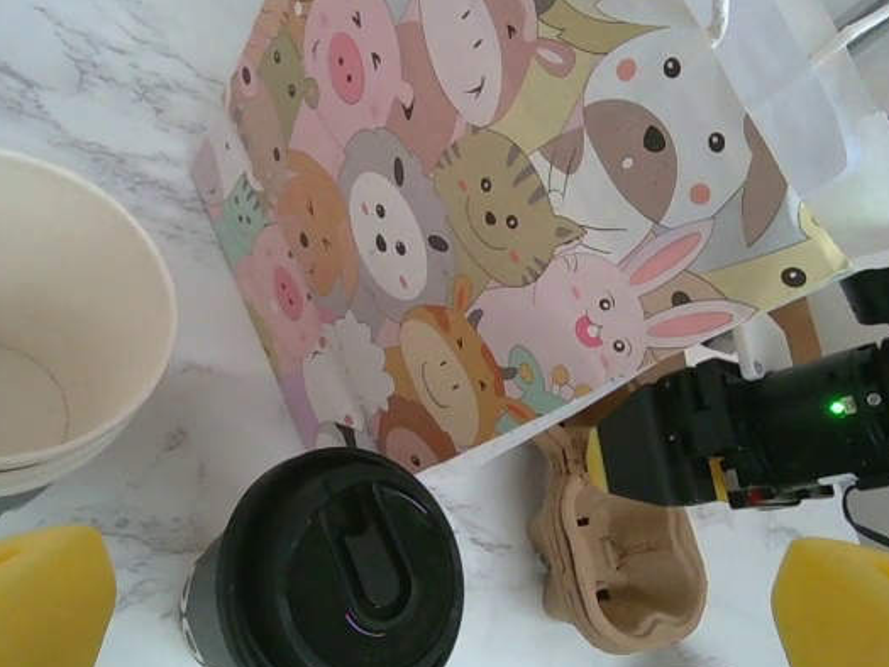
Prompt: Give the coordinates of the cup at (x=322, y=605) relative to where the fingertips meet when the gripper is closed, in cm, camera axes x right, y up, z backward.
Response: -3.6, -4.3, -10.3

